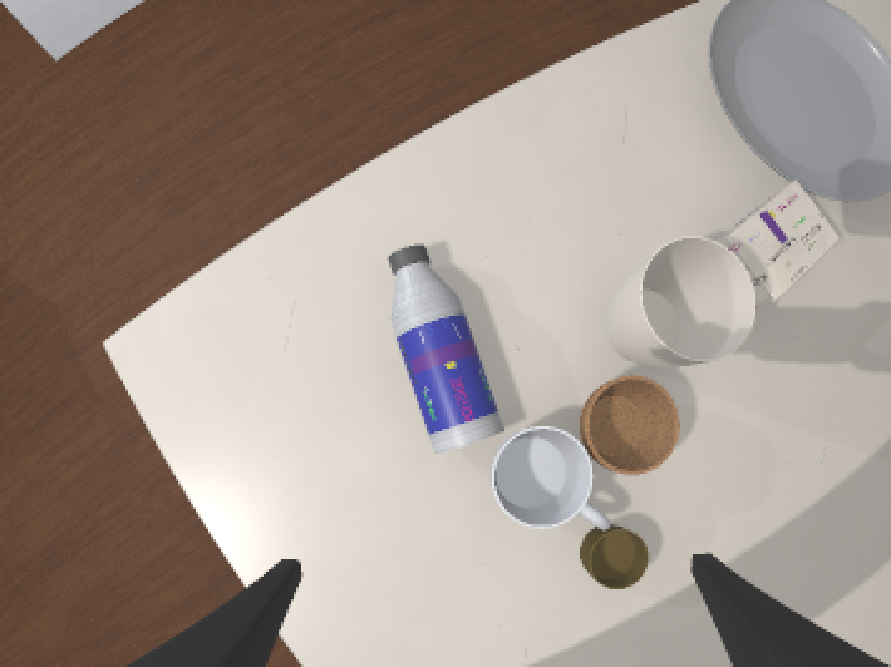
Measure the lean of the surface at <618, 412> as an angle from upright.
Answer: 89 deg
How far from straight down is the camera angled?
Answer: 9 deg
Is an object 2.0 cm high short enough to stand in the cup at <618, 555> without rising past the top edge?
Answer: yep
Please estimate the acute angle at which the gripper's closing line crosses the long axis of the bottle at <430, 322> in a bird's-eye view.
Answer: 72 deg
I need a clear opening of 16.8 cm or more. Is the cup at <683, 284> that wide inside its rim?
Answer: nope
